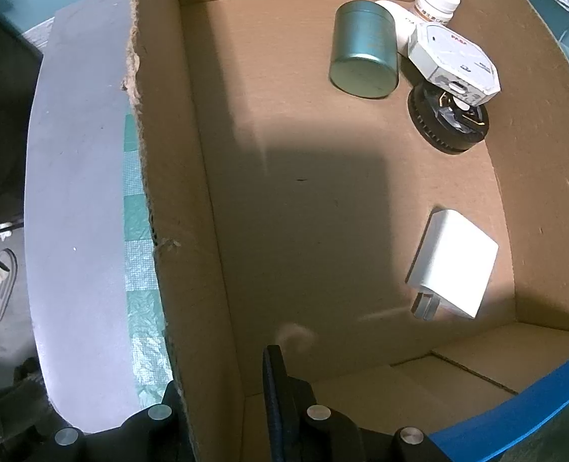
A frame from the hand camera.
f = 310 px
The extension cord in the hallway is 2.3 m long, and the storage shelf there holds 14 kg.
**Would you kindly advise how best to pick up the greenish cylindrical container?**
Grip it gently around its sides.

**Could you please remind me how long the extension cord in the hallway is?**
The extension cord in the hallway is 2.3 m long.

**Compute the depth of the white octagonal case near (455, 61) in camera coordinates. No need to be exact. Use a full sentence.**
In camera coordinates, the white octagonal case near (455, 61) has a depth of 154 millimetres.

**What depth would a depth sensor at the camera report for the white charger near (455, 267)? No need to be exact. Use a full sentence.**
The estimated depth of the white charger near (455, 267) from the camera is 158 millimetres.

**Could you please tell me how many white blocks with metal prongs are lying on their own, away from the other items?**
There is one white block with metal prongs lying on its own.

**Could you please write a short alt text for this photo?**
A view down into an open cardboard box holding a few small household items, with dark gripper parts at the bottom edge.

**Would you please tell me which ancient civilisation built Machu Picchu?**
Machu Picchu was built by the Inca civilisation.

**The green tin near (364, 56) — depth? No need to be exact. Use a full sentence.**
The green tin near (364, 56) lies at roughly 155 millimetres from the camera.

